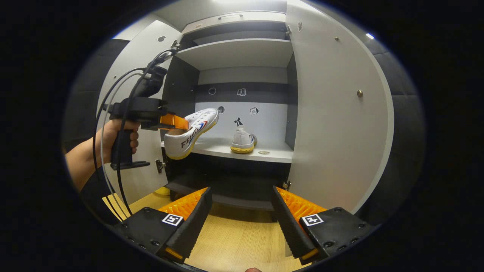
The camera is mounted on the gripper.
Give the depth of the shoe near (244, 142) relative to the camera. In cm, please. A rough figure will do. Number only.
34

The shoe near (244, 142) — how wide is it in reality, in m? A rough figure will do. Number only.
0.07

